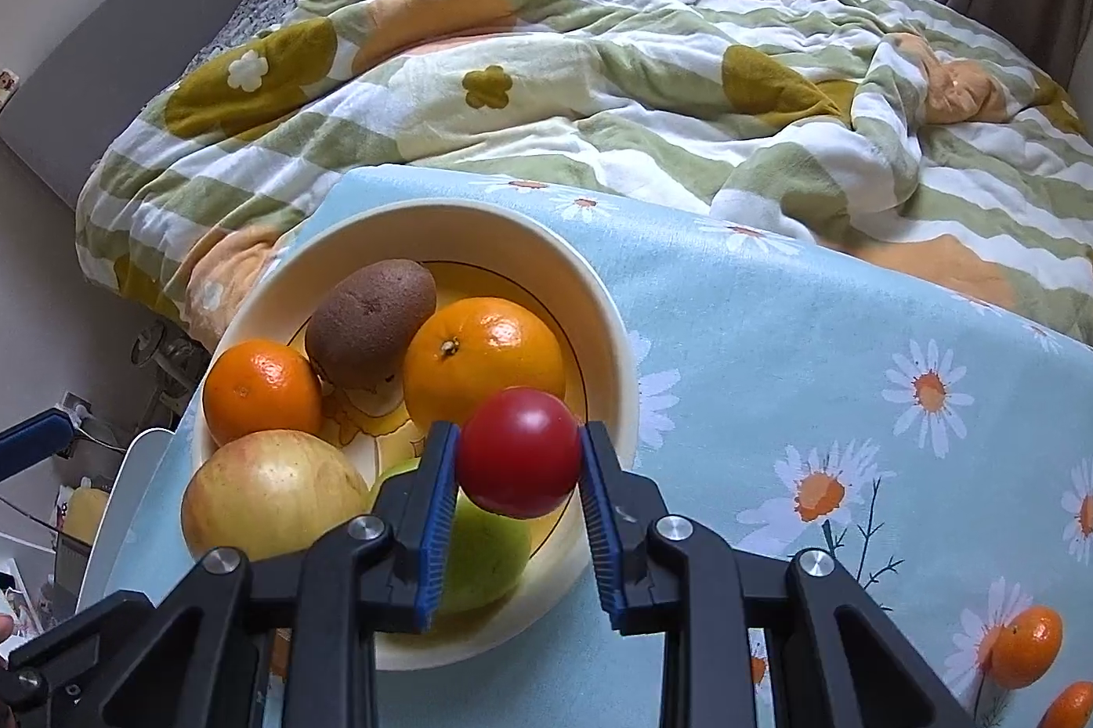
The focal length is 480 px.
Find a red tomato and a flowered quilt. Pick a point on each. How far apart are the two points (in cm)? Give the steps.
Red tomato: pixel (519, 454), depth ≈ 10.5 cm
Flowered quilt: pixel (667, 62), depth ≈ 51.1 cm
Offset across the image ≈ 39.2 cm
Depth offset = 51.1 - 10.5 = 40.6 cm
Distance = sqrt(offset across the image^2 + depth offset^2) = sqrt(39.2^2 + 40.6^2) = 56.4 cm
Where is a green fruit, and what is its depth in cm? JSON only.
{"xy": [489, 549], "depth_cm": 12.9}
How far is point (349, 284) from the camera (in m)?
0.20
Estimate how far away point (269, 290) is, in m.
0.22
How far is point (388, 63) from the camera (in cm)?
62.1
